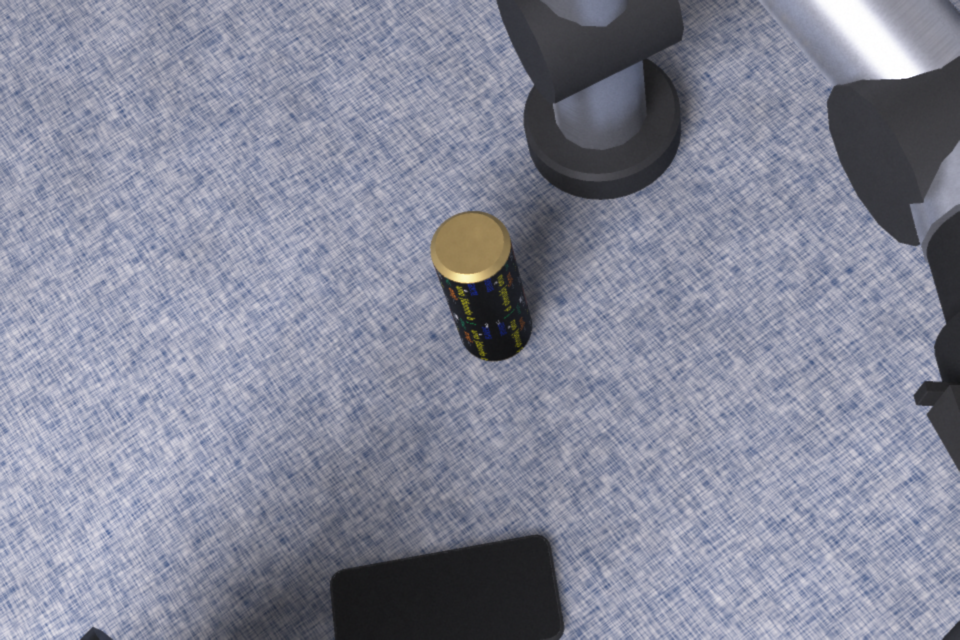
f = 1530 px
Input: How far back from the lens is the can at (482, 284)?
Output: Approximately 0.986 m
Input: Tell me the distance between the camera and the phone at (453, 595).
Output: Approximately 1.020 m
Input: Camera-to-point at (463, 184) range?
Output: Approximately 1.166 m
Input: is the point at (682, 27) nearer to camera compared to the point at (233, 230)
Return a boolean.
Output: True
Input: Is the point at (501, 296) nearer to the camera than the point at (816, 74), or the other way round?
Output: The point at (501, 296)
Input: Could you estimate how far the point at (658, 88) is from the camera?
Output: Approximately 1.136 m
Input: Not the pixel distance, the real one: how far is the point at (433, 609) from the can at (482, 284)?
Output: Approximately 0.221 m
